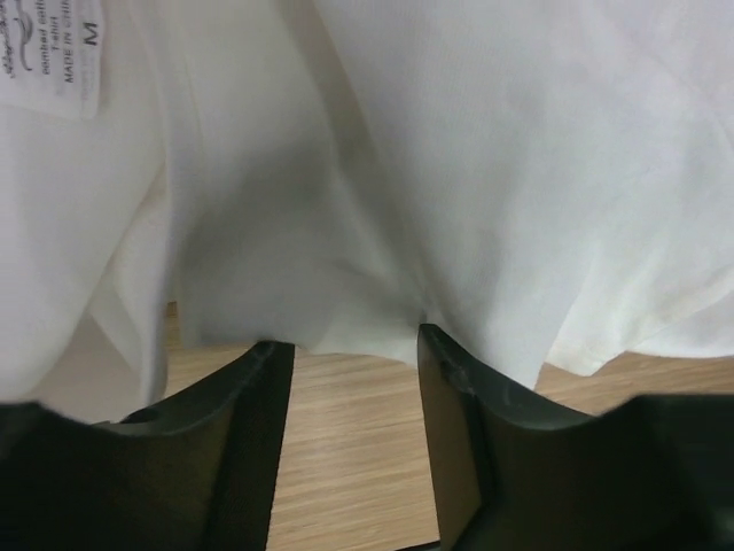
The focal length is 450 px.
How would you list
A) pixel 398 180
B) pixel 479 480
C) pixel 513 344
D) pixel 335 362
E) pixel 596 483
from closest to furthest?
pixel 596 483 < pixel 479 480 < pixel 398 180 < pixel 513 344 < pixel 335 362

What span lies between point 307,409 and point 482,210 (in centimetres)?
10.8

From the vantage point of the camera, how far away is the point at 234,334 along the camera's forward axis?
0.13 meters

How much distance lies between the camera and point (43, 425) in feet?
0.12

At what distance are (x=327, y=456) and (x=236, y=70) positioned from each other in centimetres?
15.3

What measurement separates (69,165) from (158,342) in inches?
1.78

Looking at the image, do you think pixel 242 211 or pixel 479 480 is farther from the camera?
pixel 242 211

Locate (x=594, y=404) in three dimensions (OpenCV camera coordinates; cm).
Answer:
(10.7, 6.0, 21.2)

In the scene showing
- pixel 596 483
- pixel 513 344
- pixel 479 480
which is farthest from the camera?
pixel 513 344

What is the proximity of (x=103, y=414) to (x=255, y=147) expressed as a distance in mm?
112

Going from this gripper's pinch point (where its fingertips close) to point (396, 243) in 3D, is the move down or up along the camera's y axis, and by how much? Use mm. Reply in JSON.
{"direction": "up", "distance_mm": 27}

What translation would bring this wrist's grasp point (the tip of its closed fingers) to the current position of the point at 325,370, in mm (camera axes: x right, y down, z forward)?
(-12, 15, 15)

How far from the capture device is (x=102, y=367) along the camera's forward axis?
137mm

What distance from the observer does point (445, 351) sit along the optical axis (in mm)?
115

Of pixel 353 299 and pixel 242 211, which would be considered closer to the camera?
pixel 242 211

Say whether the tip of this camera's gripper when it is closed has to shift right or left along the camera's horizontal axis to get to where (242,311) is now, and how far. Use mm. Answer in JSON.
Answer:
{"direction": "left", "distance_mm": 32}

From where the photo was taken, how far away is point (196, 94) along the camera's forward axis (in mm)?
87

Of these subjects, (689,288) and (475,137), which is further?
(689,288)

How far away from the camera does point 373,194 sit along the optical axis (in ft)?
0.36

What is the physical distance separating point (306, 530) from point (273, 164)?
18.3 centimetres

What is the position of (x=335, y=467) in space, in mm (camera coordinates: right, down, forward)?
(-14, 82, 193)

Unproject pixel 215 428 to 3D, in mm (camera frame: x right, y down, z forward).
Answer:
(-24, 23, 69)

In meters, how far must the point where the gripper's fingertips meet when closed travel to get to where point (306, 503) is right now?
0.10

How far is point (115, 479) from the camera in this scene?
4.7cm

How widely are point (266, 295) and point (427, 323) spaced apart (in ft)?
0.17

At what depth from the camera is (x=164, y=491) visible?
5.5cm

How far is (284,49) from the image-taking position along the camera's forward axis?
0.09 meters
